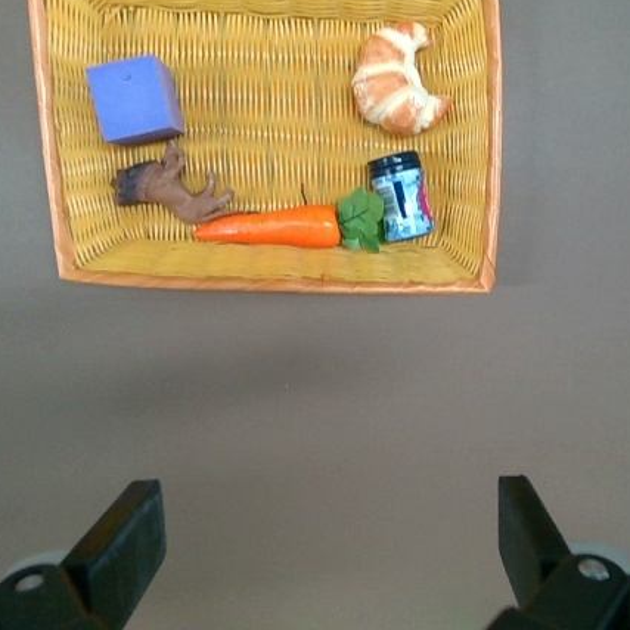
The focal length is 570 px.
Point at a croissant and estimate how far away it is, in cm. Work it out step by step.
Pixel: (391, 98)
Endpoints: (379, 32), (415, 133)
Span in the image = √((415 − 379)² + (133 − 32)²) = 107 px
True span ≈ 9.5 cm
Depth = focal length × true span ÷ span in the image = 570 × 9.5 ÷ 107 = 50.6 cm
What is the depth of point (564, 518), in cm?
62.5
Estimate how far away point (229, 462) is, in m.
0.603
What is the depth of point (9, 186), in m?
0.560
